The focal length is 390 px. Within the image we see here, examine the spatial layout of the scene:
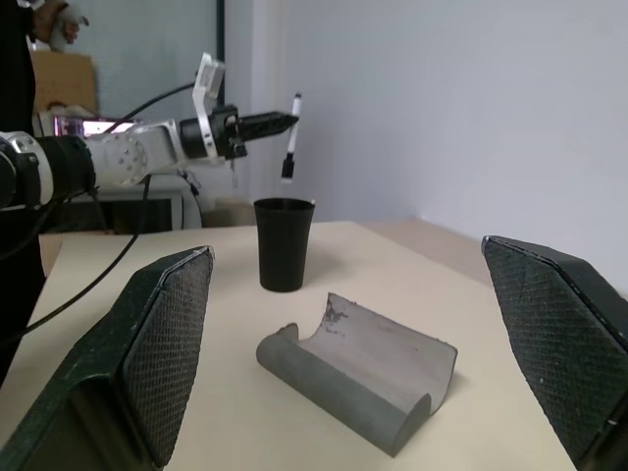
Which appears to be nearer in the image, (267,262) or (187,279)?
(187,279)

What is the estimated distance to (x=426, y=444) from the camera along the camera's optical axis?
0.290m

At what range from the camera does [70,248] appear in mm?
623

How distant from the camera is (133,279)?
7.3 cm

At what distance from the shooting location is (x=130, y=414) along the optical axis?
0.193 ft

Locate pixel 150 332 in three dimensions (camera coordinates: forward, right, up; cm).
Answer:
(6.4, -2.6, -1.6)

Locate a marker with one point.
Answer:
[291,137]

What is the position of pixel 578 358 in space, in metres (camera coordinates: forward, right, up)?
(0.066, 0.047, -0.022)

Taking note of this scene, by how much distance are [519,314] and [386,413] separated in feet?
0.733

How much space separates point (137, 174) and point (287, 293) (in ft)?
0.776

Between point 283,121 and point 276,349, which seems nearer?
point 276,349

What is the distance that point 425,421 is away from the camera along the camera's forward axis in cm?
31.2

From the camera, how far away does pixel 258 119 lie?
490 mm

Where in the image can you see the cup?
[283,242]

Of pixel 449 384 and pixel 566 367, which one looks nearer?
pixel 566 367

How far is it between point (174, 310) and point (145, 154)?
410 millimetres

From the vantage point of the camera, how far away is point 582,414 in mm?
66

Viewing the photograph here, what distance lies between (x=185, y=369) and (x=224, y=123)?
427 mm

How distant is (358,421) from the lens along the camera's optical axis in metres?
0.285
